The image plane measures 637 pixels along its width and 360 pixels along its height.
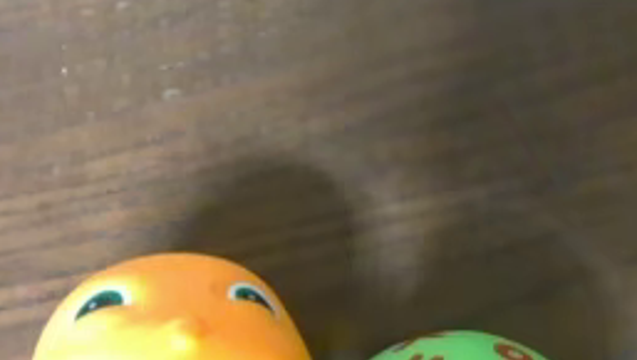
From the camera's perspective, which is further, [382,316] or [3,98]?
[3,98]

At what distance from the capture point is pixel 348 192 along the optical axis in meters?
0.23

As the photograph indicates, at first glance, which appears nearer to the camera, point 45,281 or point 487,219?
point 487,219

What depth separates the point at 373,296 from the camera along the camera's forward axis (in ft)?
0.72

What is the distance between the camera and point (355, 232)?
22.5cm

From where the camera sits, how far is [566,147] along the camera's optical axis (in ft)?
0.71

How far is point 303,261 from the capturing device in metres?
0.23

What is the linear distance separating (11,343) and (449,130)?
132mm

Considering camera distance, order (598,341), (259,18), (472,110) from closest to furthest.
(598,341), (472,110), (259,18)

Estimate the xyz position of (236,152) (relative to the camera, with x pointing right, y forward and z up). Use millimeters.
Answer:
(-22, 238, 8)

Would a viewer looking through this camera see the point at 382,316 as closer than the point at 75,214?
Yes

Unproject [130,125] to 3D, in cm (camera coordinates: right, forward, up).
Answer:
(-5.2, 24.7, 1.6)

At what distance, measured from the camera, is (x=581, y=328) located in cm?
20.6

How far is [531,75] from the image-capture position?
22.4 cm

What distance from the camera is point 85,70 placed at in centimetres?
25.4

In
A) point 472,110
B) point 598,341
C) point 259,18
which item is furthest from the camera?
point 259,18

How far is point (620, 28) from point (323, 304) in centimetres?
11.5

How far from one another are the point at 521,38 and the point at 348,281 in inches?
3.35

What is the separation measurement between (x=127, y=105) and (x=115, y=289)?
8.6cm

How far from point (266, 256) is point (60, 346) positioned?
6.8 cm

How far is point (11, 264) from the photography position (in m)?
0.24

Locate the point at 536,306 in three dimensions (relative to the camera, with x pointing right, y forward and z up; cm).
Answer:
(5.8, 21.0, -3.4)

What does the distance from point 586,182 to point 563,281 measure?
28 mm
